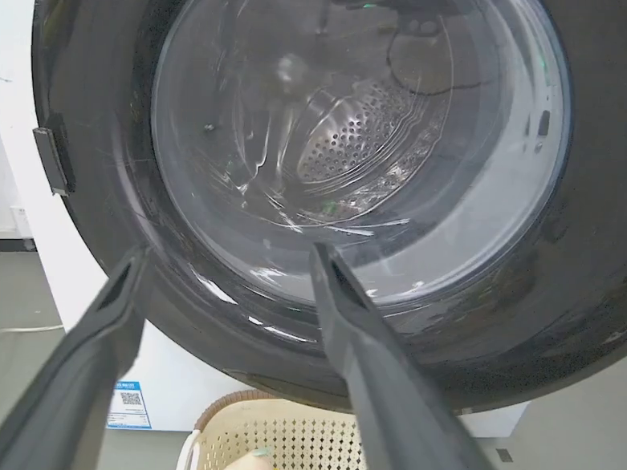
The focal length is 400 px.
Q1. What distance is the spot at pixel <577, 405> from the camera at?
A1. 70.5 cm

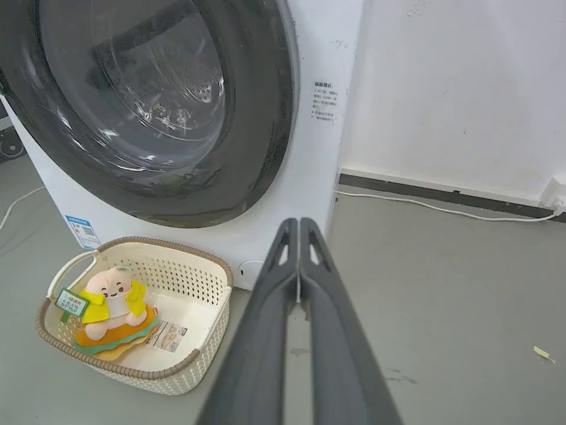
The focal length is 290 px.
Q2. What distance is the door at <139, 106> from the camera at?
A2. 49.2 cm

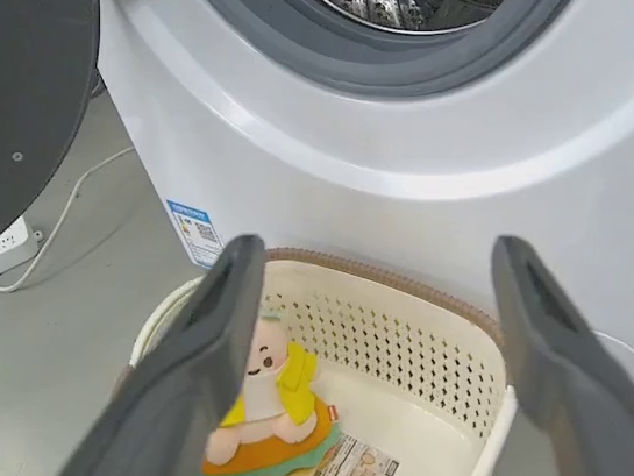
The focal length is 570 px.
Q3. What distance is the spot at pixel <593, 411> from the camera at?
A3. 7.2 cm

